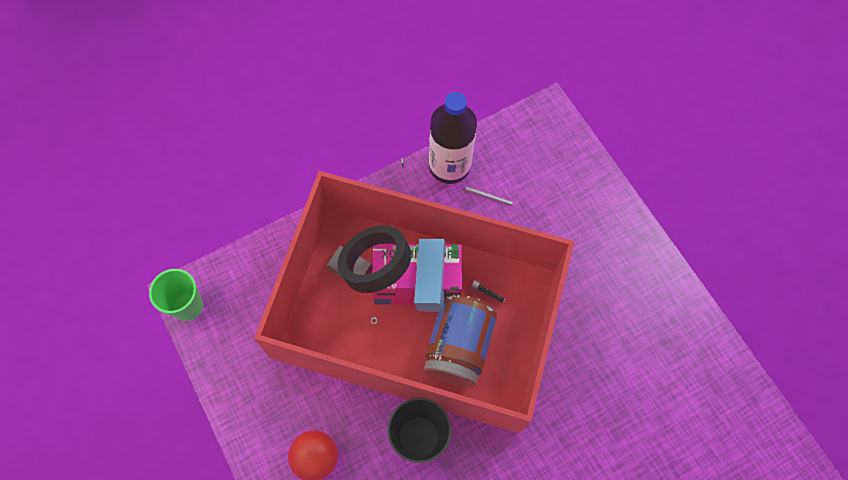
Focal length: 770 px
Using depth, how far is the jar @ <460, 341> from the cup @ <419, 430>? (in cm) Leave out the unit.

15

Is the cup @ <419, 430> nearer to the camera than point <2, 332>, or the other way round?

cup @ <419, 430>

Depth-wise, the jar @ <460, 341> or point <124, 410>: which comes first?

jar @ <460, 341>

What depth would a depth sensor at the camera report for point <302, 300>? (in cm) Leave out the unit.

117

